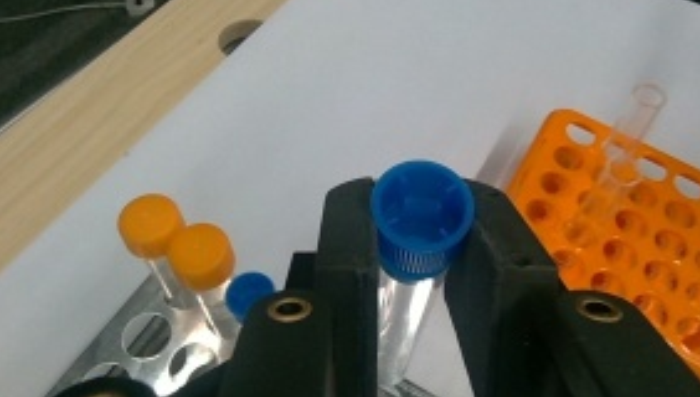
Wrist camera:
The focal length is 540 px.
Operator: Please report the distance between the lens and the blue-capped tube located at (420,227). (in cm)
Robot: 10
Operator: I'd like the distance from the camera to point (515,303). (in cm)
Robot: 8
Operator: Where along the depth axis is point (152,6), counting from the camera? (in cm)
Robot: 139
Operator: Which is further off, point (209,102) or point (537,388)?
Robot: point (209,102)
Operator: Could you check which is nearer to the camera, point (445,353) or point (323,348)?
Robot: point (323,348)
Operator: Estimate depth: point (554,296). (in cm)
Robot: 7
